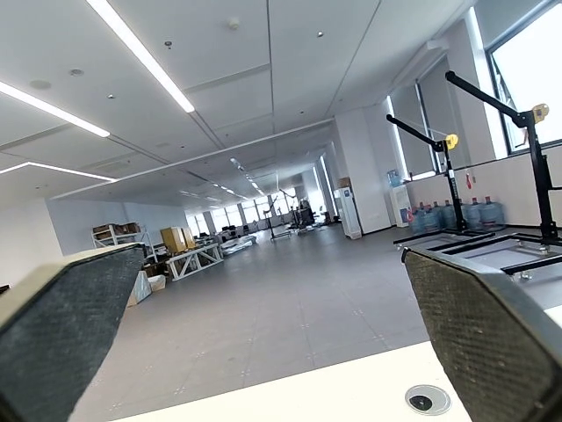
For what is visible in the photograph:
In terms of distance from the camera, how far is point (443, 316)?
0.244 feet

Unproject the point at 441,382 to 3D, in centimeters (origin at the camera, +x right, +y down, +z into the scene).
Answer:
(24.3, 23.0, 40.4)

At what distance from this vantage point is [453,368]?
0.234 feet

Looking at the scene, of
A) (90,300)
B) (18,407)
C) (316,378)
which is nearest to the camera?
(18,407)

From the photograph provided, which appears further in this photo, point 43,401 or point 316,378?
point 316,378

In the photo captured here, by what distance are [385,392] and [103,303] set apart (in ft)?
1.53

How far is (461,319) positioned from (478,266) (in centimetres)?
1.4

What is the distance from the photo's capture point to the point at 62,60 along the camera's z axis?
2.22 meters

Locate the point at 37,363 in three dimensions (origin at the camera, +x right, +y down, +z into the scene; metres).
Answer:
(-0.049, 0.027, 0.053)

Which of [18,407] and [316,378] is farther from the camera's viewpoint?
[316,378]

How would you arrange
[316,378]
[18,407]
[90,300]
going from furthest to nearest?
1. [316,378]
2. [90,300]
3. [18,407]

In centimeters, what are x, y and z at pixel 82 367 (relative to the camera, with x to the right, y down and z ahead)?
(-4.9, 3.4, 6.6)

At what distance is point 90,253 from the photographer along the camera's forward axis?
7.3 cm

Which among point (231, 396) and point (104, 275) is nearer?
point (104, 275)

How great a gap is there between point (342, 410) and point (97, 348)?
434 millimetres

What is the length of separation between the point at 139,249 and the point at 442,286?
0.315 feet

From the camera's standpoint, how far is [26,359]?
51 mm

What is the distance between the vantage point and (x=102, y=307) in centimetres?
7.5

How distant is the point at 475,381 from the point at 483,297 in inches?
0.83

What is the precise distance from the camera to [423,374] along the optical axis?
432mm

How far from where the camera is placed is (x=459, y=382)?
6.9cm

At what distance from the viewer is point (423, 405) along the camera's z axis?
37.3 centimetres

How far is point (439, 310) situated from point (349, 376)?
18.44 inches
